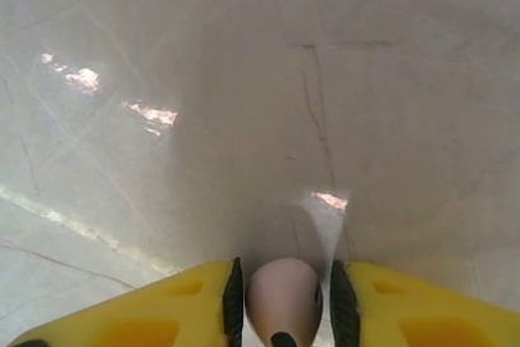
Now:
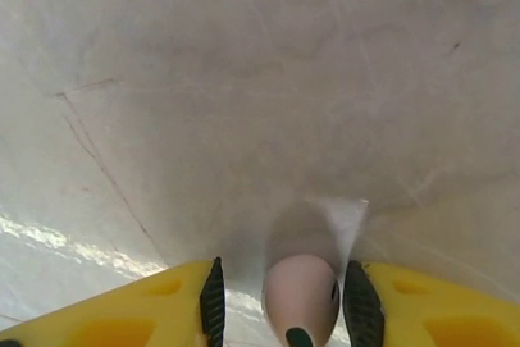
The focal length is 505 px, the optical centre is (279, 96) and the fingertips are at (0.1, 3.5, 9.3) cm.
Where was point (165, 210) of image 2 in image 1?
[377, 196]
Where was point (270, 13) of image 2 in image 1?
out of view
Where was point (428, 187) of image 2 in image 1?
out of view
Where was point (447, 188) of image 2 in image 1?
out of view
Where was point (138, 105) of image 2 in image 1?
[403, 76]
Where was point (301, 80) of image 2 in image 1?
out of view
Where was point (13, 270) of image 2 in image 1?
[150, 233]
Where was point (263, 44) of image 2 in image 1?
out of view
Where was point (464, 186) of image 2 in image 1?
out of view
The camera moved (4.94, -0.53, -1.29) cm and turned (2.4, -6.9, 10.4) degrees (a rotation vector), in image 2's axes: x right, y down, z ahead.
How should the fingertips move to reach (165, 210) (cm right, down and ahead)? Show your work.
In image 1: (377, 196)
Lens distortion: small
Without the rotation = (377, 196) rotated by (-2.4, 6.9, -10.4) degrees = (462, 196)
Shift in x = 462 - 165 = 297 px
Pixels from centre = 462 - 279 = 183 px
Depth = (focal length · move right - pixels from centre · move ahead) / shift = (505 · 4.94 - 183 · (-1.29)) / 297 = (2494.7 - (-236.07)) / 297 = 2730.77 / 297 = 9.2 cm
Right of the camera = (x - centre x) · depth / focal length = (165 - 279) · 9.2 / 505 = -2.1 cm
Down from the camera = (y - centre y) · depth / focal length = (210 - 96) · 9.2 / 505 = 2.1 cm
Offset = (right, down, depth) - fingertips = (-2.1, 2.1, 9.2) - (0.1, 3.5, 9.3) = (-2.2, -1.4, -0.1) cm
Would closing now pinch that exact spot? maybe
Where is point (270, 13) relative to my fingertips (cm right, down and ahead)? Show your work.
In image 1: out of view, so can't triangulate
Estimated depth ≈ 7.3 cm
Right of the camera = (x - centre x) · depth / focal length = (270 - 279) · 7.3 / 505 = -0.1 cm
Down from the camera = (y - centre y) · depth / focal length = (13 - 96) · 7.3 / 505 = -1.2 cm
Offset = (right, down, depth) - fingertips = (-0.1, -1.2, 7.3) - (0.1, 3.5, 9.3) = (-0.2, -4.7, -2.0) cm
Would closing now pinch that exact spot? no
